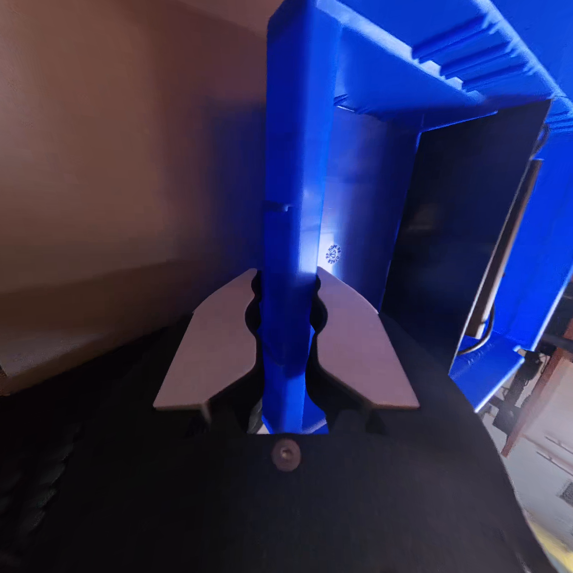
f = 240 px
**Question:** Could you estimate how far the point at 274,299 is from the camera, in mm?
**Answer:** about 116 millimetres

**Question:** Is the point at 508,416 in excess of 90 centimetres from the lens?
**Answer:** yes

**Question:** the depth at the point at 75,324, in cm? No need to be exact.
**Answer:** about 13 centimetres

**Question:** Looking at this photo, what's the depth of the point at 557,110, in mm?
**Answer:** about 151 millimetres

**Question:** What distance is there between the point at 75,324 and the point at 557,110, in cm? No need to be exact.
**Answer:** about 31 centimetres

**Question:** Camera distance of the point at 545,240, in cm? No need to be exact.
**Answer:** about 24 centimetres

